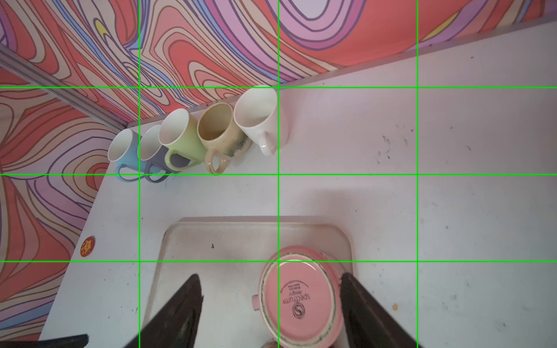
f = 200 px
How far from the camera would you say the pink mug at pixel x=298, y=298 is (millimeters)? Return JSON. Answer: {"value_mm": 188}
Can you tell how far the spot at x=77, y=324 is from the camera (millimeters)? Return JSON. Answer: {"value_mm": 453}
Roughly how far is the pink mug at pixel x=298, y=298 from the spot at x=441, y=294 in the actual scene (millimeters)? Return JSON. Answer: {"value_mm": 184}
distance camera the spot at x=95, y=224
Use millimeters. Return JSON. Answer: {"value_mm": 567}
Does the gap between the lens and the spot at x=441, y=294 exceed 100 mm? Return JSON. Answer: {"value": true}
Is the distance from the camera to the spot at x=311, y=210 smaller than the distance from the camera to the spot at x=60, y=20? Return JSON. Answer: {"value": true}
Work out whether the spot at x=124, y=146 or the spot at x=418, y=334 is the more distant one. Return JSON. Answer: {"value": "spot at x=124, y=146"}
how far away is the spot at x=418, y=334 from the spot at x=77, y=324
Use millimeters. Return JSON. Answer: {"value_mm": 678}
